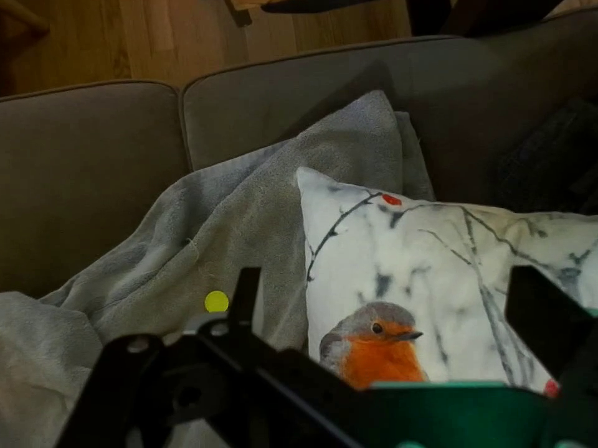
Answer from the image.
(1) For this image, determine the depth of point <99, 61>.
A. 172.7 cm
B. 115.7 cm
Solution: B
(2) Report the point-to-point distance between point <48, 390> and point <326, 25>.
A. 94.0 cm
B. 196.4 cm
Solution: A
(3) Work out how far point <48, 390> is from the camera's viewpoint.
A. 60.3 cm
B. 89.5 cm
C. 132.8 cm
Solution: A
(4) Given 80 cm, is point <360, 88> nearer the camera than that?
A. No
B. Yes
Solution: B
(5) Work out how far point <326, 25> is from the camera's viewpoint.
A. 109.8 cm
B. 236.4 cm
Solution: A
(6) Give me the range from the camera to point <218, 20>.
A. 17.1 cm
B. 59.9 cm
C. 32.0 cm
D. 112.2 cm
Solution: D
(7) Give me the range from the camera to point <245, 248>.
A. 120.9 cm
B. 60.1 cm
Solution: B
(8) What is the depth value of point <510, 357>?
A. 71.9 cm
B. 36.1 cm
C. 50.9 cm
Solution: B
